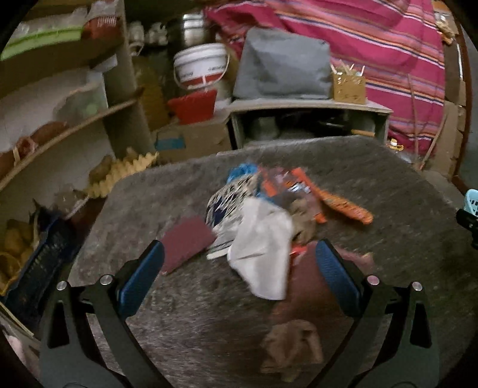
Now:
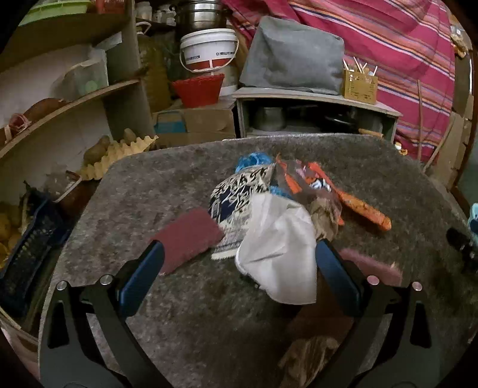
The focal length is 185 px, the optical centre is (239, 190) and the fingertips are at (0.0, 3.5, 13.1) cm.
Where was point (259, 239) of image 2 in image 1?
[245, 239]
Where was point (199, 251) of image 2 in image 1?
[195, 252]
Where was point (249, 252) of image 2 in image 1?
[237, 251]
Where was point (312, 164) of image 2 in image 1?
[296, 170]
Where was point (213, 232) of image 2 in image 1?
[207, 235]
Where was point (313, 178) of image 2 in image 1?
[293, 182]
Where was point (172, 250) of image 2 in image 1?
[172, 252]
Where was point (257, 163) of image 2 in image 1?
[246, 173]
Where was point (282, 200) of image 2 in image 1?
[264, 204]
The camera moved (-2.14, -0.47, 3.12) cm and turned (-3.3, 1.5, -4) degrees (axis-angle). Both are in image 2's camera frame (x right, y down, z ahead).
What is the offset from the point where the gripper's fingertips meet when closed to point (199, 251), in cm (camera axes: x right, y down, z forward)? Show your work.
Same point in image 1: (195, 252)
Lens distortion: too large to triangulate
Depth by eye ≈ 18.2 cm
Right of the camera ≈ -4.1 cm
Down from the camera ≈ 6.3 cm
From the fingertips = (right, down, depth) - fingertips = (-4.1, 6.3, 18.2) - (0.0, 3.5, 13.1) = (-4.1, 2.8, 5.1) cm
Between the fingers? no
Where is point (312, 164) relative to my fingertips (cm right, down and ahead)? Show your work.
Same point in image 1: (296, 170)
Lens distortion: too large to triangulate
Depth by eye ≈ 24.9 cm
Right of the camera ≈ 10.5 cm
Down from the camera ≈ -3.7 cm
From the fingertips = (right, down, depth) - fingertips = (10.5, -3.7, 24.9) - (0.0, 3.5, 13.1) = (10.5, -7.2, 11.8) cm
Between the fingers? no
